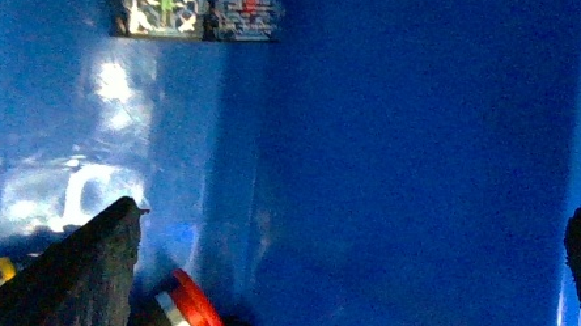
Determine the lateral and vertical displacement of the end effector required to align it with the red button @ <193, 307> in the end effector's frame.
It's 5.6 centimetres left and 12.1 centimetres down.

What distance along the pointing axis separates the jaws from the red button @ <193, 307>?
Estimated 7.4 centimetres.

